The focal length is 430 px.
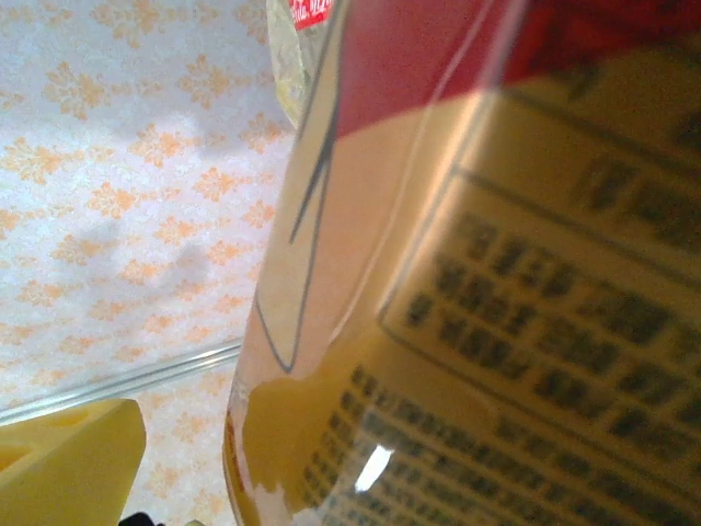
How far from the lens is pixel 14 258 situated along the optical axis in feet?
1.696

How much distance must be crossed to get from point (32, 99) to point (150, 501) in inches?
24.79

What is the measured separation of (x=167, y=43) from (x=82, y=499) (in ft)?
1.447

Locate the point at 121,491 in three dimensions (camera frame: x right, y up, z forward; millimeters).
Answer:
(-47, -47, 86)

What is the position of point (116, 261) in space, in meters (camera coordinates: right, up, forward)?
(-0.331, -0.003, 0.591)

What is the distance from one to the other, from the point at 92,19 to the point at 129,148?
13.7 cm

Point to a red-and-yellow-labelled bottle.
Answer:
(471, 307)

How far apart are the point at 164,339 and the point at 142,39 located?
538 mm

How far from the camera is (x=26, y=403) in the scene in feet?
2.443

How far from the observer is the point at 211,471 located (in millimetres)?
746

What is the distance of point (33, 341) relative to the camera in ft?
2.091

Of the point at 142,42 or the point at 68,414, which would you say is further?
the point at 142,42

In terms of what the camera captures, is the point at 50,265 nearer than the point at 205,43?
No

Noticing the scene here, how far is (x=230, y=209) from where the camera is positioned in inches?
24.03

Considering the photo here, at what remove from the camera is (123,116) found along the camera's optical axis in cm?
44.6

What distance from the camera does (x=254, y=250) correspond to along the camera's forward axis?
698 mm

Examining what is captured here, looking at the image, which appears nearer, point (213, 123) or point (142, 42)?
point (142, 42)

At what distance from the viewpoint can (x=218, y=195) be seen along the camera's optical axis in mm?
582
